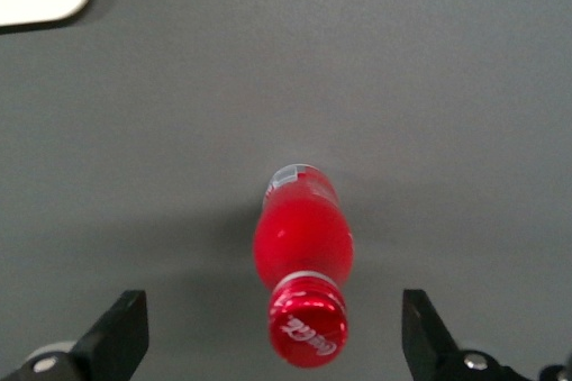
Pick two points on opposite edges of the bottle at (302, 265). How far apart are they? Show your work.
Real span ~ 4.1 cm
Endpoints: (258, 274), (352, 256)
Span in the image = sqrt((352 - 258)**2 + (274 - 256)**2) = 96 px
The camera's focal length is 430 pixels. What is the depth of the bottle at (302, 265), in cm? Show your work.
Distance = focal length * real span / span in the image = 430 * 4.1 / 96 = 18.4 cm
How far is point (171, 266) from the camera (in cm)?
32.1
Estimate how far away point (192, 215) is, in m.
0.316
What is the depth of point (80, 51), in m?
0.297
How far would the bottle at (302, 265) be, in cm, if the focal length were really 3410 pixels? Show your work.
Distance = focal length * real span / span in the image = 3410 * 4.1 / 96 = 145.6 cm
